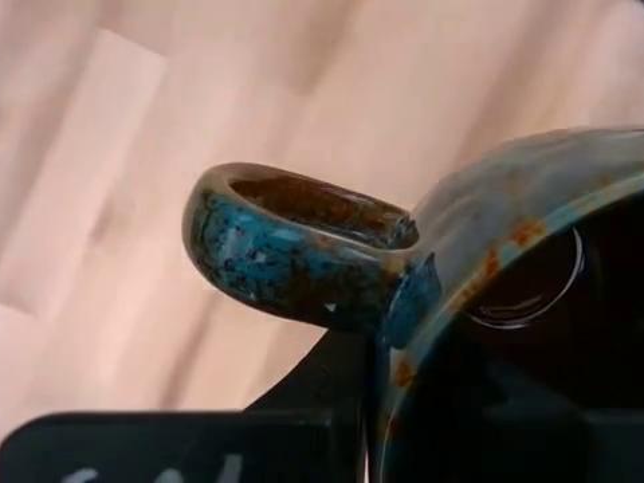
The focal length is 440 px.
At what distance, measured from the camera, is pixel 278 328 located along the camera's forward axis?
1.038 ft

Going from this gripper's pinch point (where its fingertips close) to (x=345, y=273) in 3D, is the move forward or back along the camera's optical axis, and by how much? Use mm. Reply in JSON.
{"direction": "back", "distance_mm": 30}

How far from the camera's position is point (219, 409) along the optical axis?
0.327 metres

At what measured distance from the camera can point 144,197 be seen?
294mm

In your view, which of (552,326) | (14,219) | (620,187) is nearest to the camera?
(620,187)

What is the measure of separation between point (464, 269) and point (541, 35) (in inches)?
12.47

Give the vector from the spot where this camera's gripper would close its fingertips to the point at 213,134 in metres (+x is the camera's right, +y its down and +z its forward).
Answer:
(-0.088, -0.090, 0.185)

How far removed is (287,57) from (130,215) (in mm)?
147

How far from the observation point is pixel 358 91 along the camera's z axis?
0.981 feet

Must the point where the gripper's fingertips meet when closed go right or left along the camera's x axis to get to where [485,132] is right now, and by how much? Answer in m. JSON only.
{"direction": "right", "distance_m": 0.102}

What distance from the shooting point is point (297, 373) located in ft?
0.229

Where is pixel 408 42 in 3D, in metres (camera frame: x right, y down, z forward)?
(0.060, -0.138, 0.298)

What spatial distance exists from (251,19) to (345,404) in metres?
0.285

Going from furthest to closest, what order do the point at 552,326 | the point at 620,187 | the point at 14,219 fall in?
the point at 14,219 → the point at 552,326 → the point at 620,187

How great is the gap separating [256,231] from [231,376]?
0.869 feet

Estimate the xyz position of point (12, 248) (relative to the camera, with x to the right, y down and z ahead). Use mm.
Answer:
(-198, 5, 290)

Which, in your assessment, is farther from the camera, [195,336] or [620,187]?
[195,336]

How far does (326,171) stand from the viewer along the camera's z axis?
11.97 inches

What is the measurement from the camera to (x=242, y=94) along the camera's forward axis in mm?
291

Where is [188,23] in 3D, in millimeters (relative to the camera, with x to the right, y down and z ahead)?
(-84, -139, 282)

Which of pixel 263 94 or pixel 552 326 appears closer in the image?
pixel 552 326

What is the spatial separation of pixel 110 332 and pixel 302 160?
175 mm

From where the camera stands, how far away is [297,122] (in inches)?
11.72

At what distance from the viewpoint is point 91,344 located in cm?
30.4

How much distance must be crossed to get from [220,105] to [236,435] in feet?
0.926

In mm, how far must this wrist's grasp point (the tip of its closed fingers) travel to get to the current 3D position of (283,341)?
221

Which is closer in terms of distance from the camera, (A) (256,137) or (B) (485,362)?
(B) (485,362)
